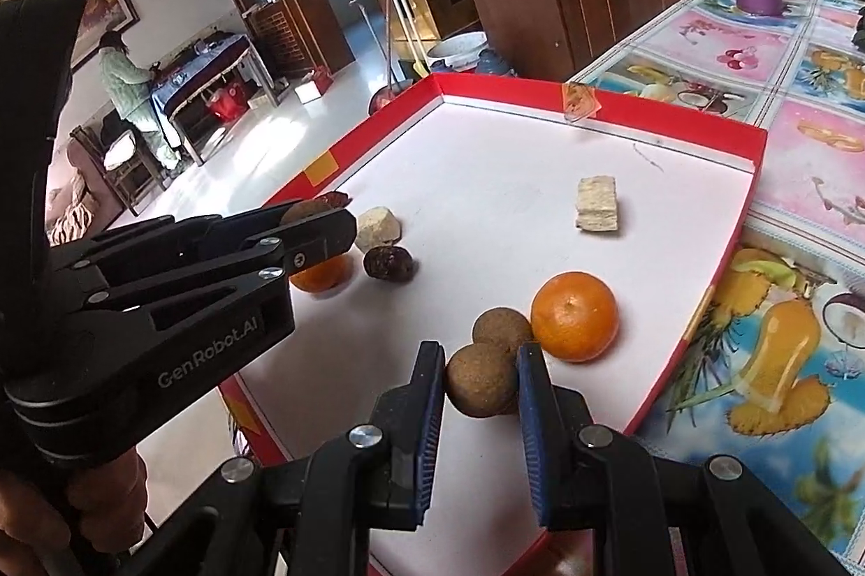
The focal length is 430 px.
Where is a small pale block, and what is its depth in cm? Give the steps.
Pixel: (595, 203)
Edges: (597, 176), (597, 232)
Span in pixels = 232 - 176 = 56 px
Actual span ~ 2.5 cm
Distance = focal length * actual span / span in pixels = 430 * 2.5 / 56 = 19.2 cm
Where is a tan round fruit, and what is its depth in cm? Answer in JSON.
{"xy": [483, 386], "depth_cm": 10.7}
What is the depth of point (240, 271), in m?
0.115
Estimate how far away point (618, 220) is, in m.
0.204
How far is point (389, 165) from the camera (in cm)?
30.1
